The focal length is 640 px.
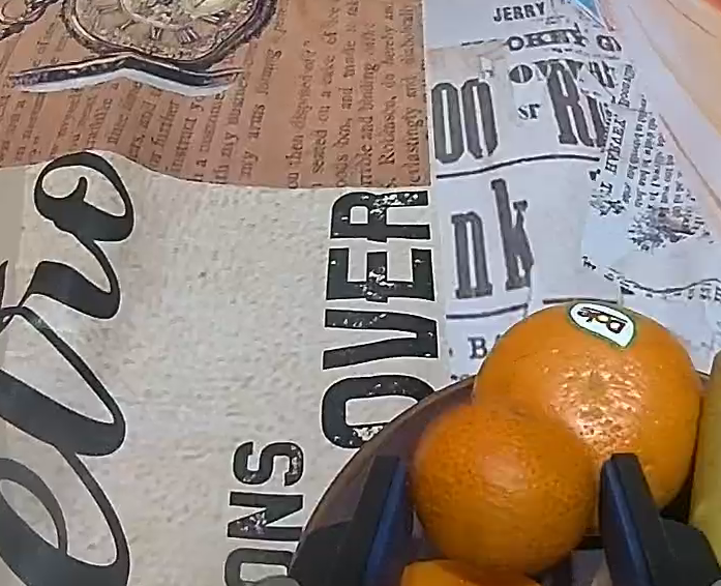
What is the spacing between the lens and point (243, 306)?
23.6 centimetres

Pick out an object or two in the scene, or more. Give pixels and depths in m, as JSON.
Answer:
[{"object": "large orange", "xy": [593, 396], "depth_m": 0.148}, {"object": "mandarins", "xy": [505, 489], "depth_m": 0.103}, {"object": "tablecloth", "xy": [179, 287], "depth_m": 0.240}]

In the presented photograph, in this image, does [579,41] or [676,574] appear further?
[579,41]

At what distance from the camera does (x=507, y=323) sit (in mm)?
229

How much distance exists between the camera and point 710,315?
21.8cm

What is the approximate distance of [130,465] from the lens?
19.5 centimetres

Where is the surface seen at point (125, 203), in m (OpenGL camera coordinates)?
(-0.100, 0.037, -0.254)

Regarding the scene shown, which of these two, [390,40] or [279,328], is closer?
[279,328]

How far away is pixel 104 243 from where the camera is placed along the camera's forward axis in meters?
0.240

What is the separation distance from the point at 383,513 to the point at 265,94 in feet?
0.828

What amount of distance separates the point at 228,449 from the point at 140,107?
17.6 cm

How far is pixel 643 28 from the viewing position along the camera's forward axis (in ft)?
1.044

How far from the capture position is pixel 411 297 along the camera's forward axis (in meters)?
0.239

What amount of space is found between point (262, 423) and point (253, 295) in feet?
0.178

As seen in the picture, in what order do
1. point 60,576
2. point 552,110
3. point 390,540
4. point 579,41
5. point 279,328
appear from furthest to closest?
1. point 579,41
2. point 552,110
3. point 279,328
4. point 60,576
5. point 390,540

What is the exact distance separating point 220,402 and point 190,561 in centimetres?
5.7

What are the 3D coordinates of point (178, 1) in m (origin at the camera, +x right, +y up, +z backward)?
(-0.116, 0.170, -0.342)

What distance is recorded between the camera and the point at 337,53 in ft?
1.080
